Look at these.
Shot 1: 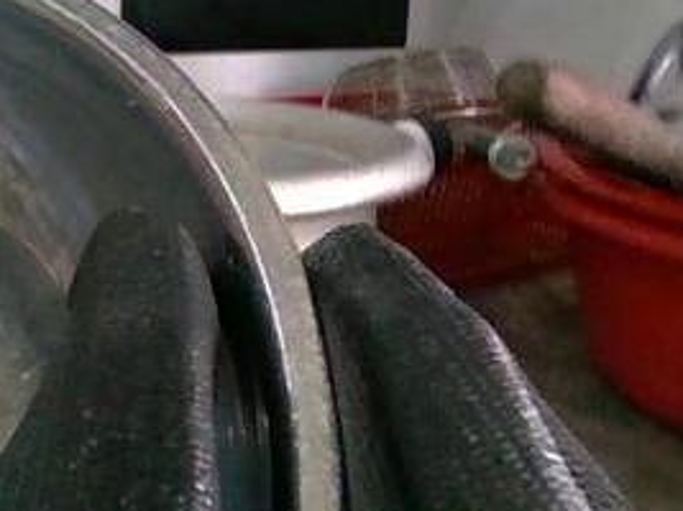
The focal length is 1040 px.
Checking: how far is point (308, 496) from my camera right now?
around 3.0 in
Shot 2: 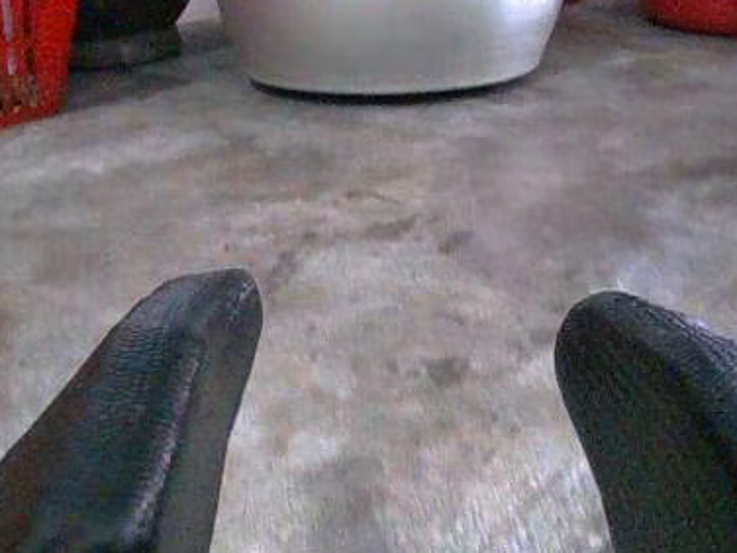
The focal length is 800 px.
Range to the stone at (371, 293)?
around 8.9 in
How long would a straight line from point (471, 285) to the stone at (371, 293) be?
around 1.2 in
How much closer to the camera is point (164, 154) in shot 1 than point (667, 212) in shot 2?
6.6 in
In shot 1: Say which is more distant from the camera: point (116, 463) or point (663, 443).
point (663, 443)
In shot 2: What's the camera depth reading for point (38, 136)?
around 14.8 in
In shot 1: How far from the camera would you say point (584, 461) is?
around 2.8 in
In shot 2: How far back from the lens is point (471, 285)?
around 9.1 in
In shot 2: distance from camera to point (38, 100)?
around 16.3 in
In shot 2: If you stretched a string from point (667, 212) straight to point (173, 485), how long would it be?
around 9.7 in
